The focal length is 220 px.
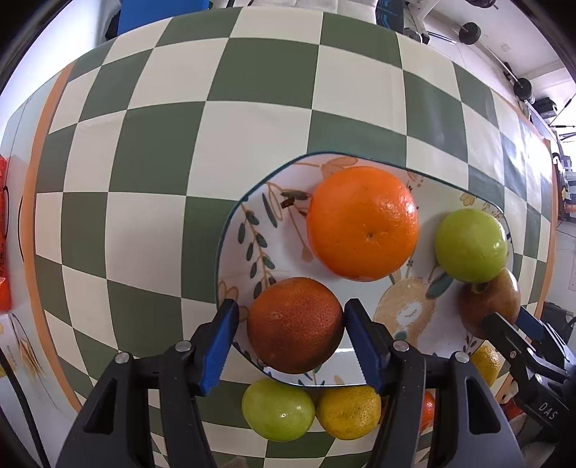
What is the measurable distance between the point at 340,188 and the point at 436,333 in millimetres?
166

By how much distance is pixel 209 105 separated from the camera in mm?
131

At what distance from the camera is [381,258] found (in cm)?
9.7

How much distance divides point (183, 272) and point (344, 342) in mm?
130

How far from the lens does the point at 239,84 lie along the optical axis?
13.0cm

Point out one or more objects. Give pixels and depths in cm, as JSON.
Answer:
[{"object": "green fruit", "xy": [277, 409], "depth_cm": 12.0}, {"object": "yellow citrus", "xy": [348, 412], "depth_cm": 12.1}, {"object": "bright orange", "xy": [363, 223], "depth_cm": 9.3}, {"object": "floral plate", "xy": [248, 230], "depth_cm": 12.4}]

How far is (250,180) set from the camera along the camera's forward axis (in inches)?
5.55

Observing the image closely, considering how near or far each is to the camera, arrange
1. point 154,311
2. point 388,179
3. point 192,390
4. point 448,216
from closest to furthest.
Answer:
point 192,390
point 388,179
point 448,216
point 154,311

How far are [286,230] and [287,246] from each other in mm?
10

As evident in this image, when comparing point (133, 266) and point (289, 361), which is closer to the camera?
point (289, 361)

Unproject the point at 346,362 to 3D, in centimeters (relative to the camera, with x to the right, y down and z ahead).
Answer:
(4.3, 8.9, 14.6)

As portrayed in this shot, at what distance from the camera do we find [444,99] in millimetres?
141

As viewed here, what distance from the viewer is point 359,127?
0.141 meters

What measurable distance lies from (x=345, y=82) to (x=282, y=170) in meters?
0.101

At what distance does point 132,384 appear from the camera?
0.162 ft

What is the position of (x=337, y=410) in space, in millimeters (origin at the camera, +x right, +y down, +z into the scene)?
(34, 120, 124)

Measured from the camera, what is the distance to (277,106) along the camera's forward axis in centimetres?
13.5

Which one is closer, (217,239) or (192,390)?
(192,390)
